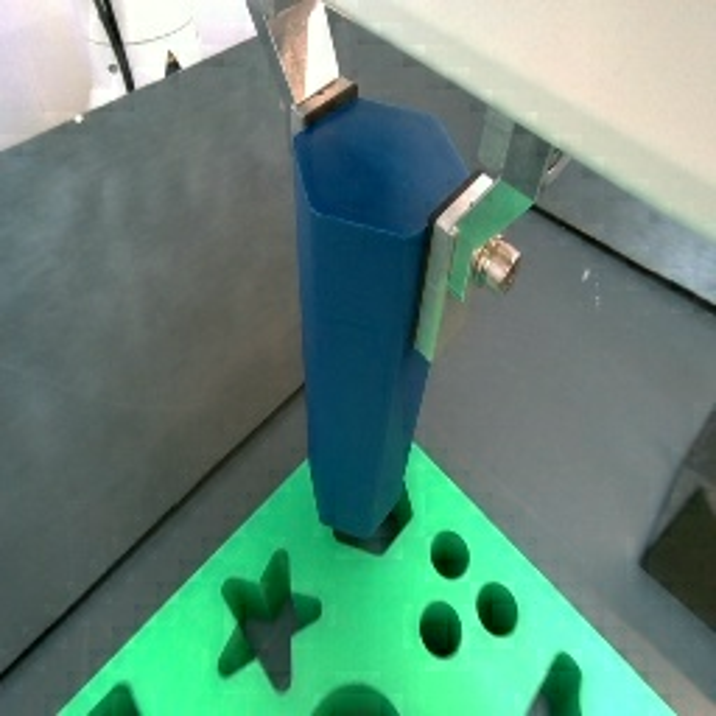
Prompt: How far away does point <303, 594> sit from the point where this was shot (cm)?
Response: 23.9 cm

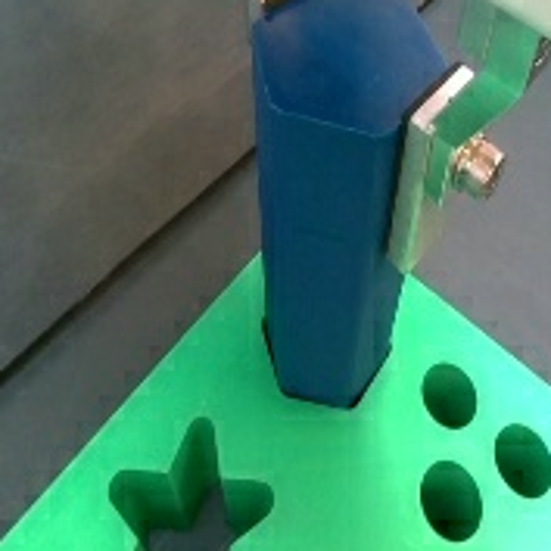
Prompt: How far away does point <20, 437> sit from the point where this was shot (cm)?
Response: 23.8 cm

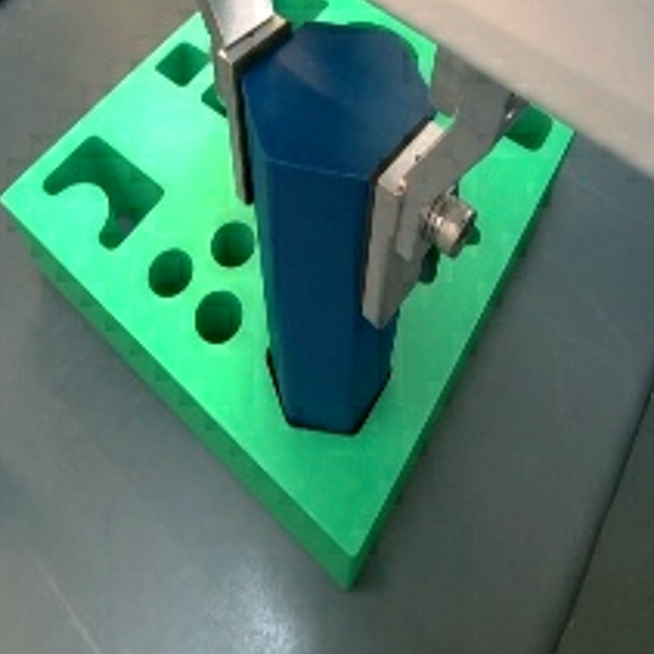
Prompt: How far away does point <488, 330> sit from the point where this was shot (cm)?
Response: 27.5 cm

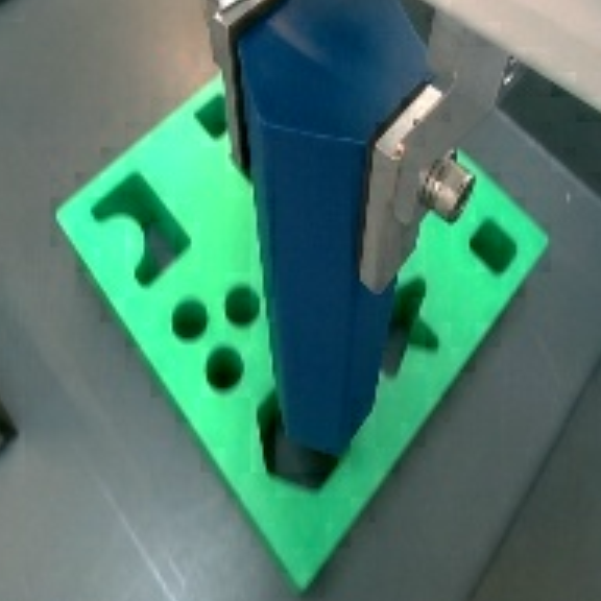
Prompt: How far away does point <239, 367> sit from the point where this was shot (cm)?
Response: 29.4 cm

